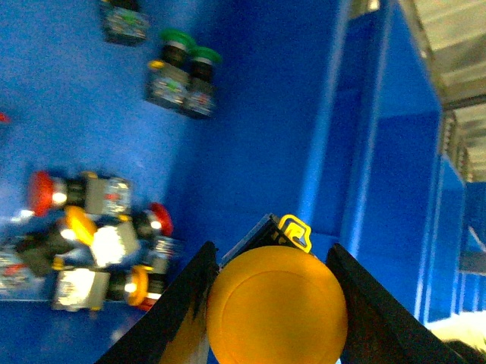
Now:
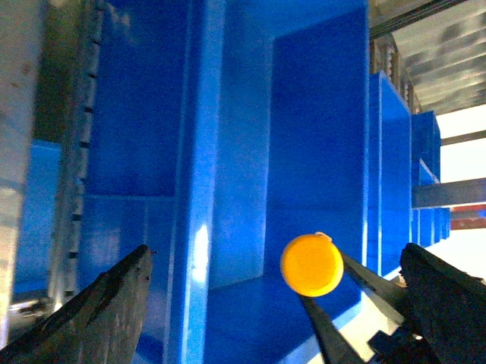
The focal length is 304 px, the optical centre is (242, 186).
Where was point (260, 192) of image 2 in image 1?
hidden
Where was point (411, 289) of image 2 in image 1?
on the gripper
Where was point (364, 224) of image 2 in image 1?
[420, 277]
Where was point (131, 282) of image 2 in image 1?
on the gripper
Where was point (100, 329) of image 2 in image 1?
on the gripper
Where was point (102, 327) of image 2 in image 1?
on the gripper
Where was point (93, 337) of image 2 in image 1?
on the gripper
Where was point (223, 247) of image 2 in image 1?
hidden
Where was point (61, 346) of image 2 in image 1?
on the gripper
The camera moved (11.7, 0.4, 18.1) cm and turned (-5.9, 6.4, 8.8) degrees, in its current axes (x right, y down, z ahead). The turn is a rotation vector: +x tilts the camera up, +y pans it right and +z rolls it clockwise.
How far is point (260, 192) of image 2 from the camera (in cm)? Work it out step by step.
Match in image 1: hidden, so can't triangulate
Depth by eye ≈ 54.5 cm
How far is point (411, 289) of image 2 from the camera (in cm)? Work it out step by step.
Match in image 1: it moves with the camera, so can't triangulate
Depth by eye ≈ 9.1 cm
